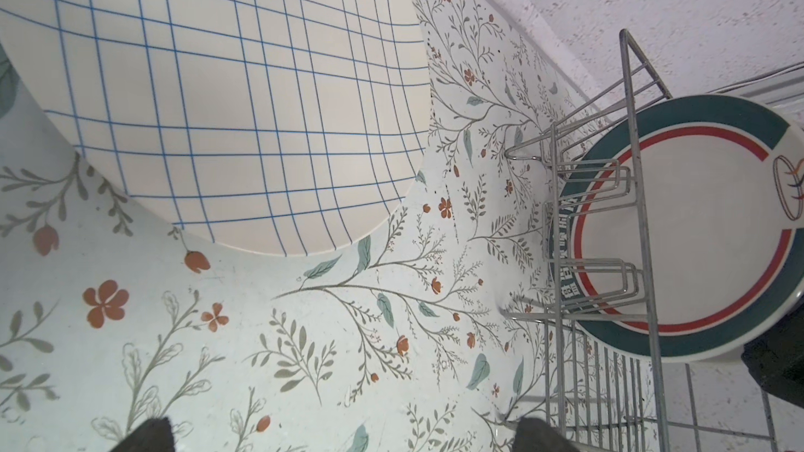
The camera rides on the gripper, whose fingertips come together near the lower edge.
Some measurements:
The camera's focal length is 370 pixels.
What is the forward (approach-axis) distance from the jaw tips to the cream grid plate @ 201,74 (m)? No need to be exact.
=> 0.13 m
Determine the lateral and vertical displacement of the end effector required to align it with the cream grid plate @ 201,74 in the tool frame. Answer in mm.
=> left 72 mm, up 70 mm
